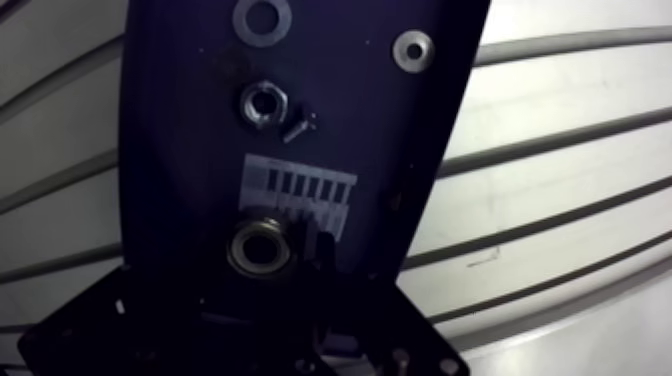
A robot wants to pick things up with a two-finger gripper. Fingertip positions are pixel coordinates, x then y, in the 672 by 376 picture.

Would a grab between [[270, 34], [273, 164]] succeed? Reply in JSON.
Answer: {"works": true}

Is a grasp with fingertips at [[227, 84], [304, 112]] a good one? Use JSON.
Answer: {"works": true}

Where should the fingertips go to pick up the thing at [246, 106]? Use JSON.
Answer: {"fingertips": [[222, 73], [306, 132]]}

